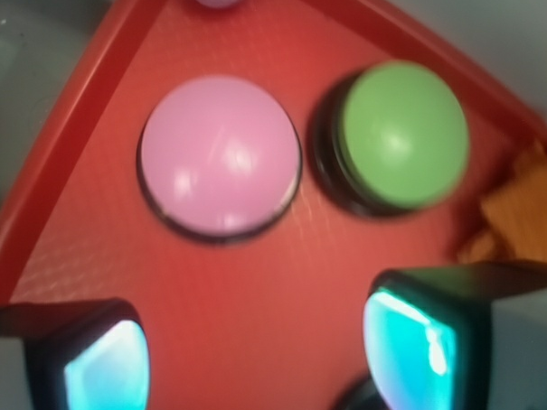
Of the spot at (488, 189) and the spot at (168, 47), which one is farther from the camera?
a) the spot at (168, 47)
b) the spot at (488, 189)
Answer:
b)
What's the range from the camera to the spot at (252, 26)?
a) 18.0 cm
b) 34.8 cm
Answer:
a)
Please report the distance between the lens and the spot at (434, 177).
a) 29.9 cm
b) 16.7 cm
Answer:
b)
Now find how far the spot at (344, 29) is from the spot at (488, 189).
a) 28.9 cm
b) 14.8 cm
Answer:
b)
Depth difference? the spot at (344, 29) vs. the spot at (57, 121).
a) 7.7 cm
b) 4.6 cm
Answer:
b)
